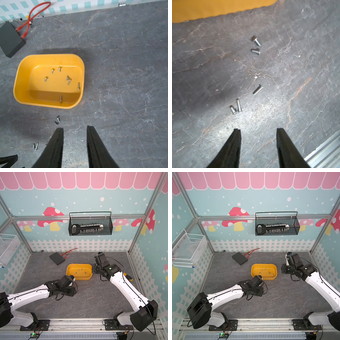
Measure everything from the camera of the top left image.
(1) From this vantage point, how far off is the spot at pixel [1, 155]?
Options: 12.7 centimetres | 7.9 centimetres | 20.5 centimetres | 33.0 centimetres
Solution: 33.0 centimetres
(2) Tell me if the spot at pixel [76, 67] is farther away than the spot at pixel [107, 144].
Options: Yes | No
Solution: Yes
(3) is the spot at pixel [135, 65] behind the spot at pixel [7, 38] depth-wise
Options: Yes | No
Solution: No
(4) Is the spot at pixel [79, 106] less than 40 centimetres out from the lens?
Options: Yes | No
Solution: Yes
(5) Depth estimate for the spot at pixel [37, 92], please.
Options: 36.0 centimetres | 18.7 centimetres
Solution: 36.0 centimetres
